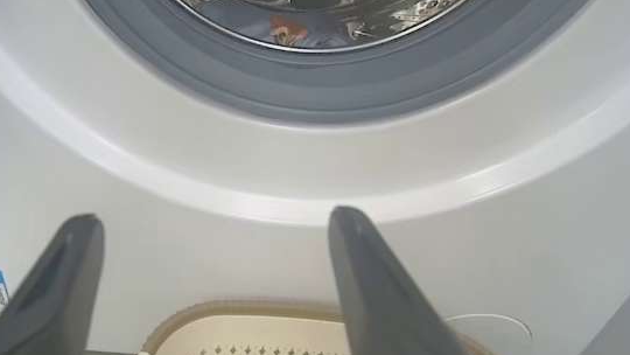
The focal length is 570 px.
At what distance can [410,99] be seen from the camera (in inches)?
14.49

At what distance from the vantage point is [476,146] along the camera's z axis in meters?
0.394

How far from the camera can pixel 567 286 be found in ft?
1.570

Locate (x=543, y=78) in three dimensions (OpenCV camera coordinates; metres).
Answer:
(0.136, -0.060, 0.364)

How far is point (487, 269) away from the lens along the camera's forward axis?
17.99 inches

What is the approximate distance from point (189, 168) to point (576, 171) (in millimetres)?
251

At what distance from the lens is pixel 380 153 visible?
396 mm

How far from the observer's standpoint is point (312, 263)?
44.2 centimetres

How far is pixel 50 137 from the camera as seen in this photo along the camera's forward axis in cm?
34.4

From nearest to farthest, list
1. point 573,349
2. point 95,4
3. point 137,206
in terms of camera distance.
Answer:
1. point 95,4
2. point 137,206
3. point 573,349

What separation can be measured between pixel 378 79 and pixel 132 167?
17.0cm

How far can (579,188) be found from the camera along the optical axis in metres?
0.404

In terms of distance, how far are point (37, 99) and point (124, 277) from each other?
6.48 inches

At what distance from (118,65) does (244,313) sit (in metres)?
0.218

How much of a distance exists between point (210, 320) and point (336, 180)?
0.483 ft

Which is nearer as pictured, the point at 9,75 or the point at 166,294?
the point at 9,75

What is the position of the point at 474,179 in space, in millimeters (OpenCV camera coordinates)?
(104, 1, 405)

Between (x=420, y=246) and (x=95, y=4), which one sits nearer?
(x=95, y=4)

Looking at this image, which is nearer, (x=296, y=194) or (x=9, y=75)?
(x=9, y=75)

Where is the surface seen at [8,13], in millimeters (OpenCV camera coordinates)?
(-175, -93, 301)

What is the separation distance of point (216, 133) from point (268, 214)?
0.236 feet

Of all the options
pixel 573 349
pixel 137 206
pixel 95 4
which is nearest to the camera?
pixel 95 4

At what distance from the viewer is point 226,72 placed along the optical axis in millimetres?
345
